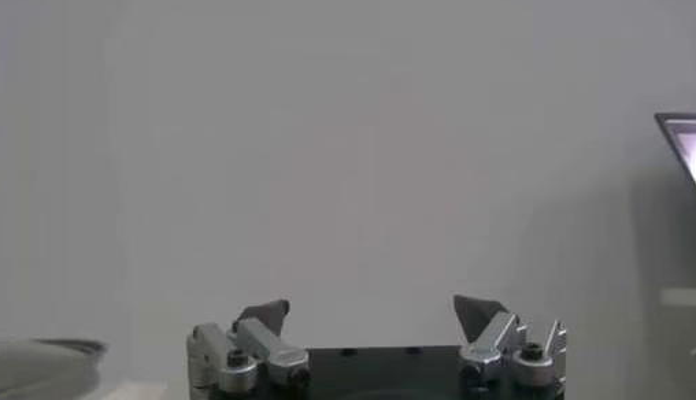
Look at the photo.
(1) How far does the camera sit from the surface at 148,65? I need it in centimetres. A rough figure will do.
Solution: The camera is 63 centimetres from the surface at 148,65.
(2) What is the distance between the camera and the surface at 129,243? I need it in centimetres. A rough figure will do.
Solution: Roughly 59 centimetres from the viewpoint.
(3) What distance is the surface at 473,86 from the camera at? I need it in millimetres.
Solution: 684 millimetres.
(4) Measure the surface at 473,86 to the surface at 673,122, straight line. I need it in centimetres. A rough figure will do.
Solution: About 29 centimetres apart.
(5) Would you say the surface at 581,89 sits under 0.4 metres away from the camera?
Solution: No.
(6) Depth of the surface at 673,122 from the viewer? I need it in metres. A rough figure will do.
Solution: 0.64 metres or so.
